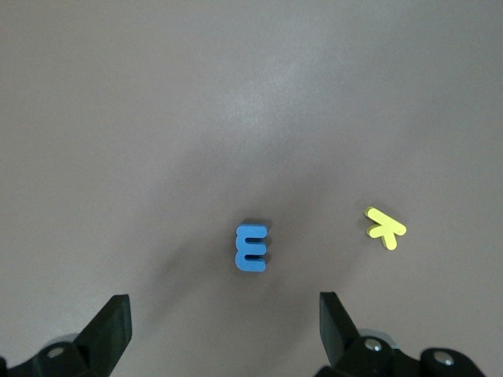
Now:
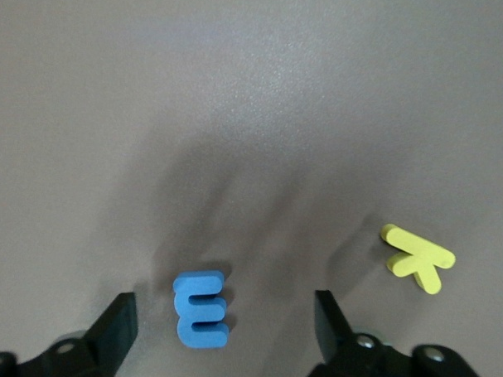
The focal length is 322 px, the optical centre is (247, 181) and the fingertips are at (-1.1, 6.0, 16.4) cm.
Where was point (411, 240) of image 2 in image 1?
[381, 217]
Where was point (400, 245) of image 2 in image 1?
[375, 219]
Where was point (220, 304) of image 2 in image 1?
[263, 244]
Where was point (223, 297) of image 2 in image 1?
[264, 242]
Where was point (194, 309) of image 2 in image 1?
[247, 246]
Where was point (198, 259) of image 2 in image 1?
[250, 216]
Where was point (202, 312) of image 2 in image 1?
[252, 248]
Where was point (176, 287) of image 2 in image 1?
[238, 231]
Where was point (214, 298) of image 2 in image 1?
[259, 241]
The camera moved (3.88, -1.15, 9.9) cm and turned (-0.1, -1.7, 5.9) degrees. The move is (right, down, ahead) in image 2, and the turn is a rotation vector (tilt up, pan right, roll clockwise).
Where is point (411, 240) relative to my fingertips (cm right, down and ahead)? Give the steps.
Same point in image 1: (381, 217)
Lens distortion: small
Corrected for the turn = (381, 217) rotated by (0.1, 1.7, -5.9) degrees = (395, 202)
Parallax in y = 202 − 240 = -38 px
Pixels from centre = 202 − 181 = 21 px
Depth = (focal length × move down − pixels from centre × move ahead) / parallax = (322 × (-1.15) − 21 × 9.9) / (-38) = (-370.3 − 207.9) / (-38) = -578.2 / (-38) = 15.2 cm
Right of the camera = (x − centre x) × depth / focal length = (411 − 247) × 15.2 / 322 = 7.7 cm
Down from the camera = (y − centre y) × depth / focal length = (240 − 181) × 15.2 / 322 = 2.8 cm
From the fingertips = (right, down, depth) − fingertips = (7.7, 2.8, 15.2) − (-1.1, 6.0, 16.4) = (8.8, -3.2, -1.2) cm
Between the fingers? no
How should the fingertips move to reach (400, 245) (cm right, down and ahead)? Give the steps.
Same point in image 1: (375, 219)
Lens distortion: small
Corrected for the turn = (375, 219) rotated by (0.1, 1.7, -5.9) degrees = (389, 205)
Parallax in y = 205 − 245 = -40 px
Pixels from centre = 205 − 181 = 24 px
Depth = (focal length × move down − pixels from centre × move ahead) / parallax = (322 × (-1.15) − 24 × 9.9) / (-40) = (-370.3 − 237.6) / (-40) = -607.9 / (-40) = 15.2 cm
Right of the camera = (x − centre x) × depth / focal length = (400 − 247) × 15.2 / 322 = 7.2 cm
Down from the camera = (y − centre y) × depth / focal length = (245 − 181) × 15.2 / 322 = 3.0 cm
From the fingertips = (right, down, depth) − fingertips = (7.2, 3.0, 15.2) − (-1.1, 6.0, 16.4) = (8.3, -3.0, -1.2) cm
Between the fingers? no
